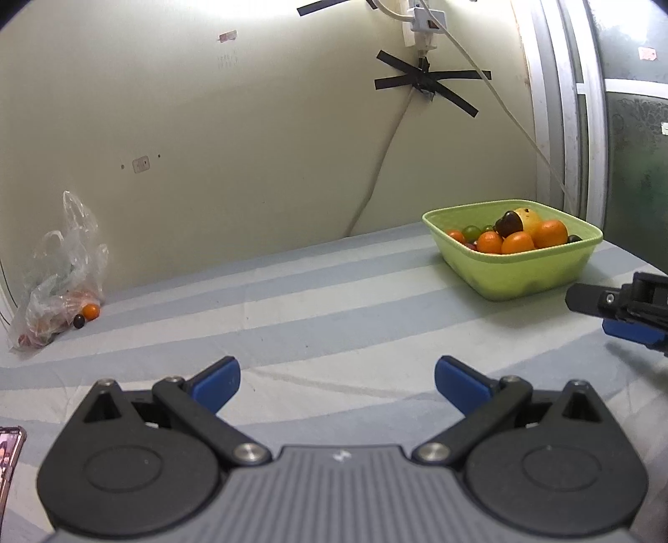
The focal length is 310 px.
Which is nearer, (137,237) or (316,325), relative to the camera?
(316,325)

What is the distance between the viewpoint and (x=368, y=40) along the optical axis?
1.268 ft

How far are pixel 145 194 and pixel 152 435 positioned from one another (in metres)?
0.52

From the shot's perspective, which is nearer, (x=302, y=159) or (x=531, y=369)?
(x=531, y=369)

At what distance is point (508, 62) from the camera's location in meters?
0.42

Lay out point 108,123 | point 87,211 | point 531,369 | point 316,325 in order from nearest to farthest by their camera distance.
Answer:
1. point 531,369
2. point 316,325
3. point 108,123
4. point 87,211

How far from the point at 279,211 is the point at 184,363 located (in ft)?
1.02

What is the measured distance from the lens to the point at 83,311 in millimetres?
392

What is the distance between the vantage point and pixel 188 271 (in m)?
0.51

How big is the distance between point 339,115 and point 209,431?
48.6cm

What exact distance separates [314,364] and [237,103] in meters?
0.41

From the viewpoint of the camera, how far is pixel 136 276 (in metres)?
0.50

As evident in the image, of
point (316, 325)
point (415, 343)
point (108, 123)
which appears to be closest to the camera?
point (415, 343)

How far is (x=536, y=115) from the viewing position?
1.512 ft

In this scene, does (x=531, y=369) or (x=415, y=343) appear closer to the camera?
(x=531, y=369)

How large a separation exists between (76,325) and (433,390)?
533 millimetres

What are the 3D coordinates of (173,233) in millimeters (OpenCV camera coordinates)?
(-292, -93, 478)

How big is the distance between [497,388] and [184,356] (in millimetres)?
276

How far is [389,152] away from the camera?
1.573 ft

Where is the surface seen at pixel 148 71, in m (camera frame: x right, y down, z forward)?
(-0.319, -0.356, 0.345)

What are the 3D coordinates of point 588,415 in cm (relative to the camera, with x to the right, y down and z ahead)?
(7.3, 3.8, 6.4)

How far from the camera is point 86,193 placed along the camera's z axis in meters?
0.41

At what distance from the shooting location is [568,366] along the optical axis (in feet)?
0.57
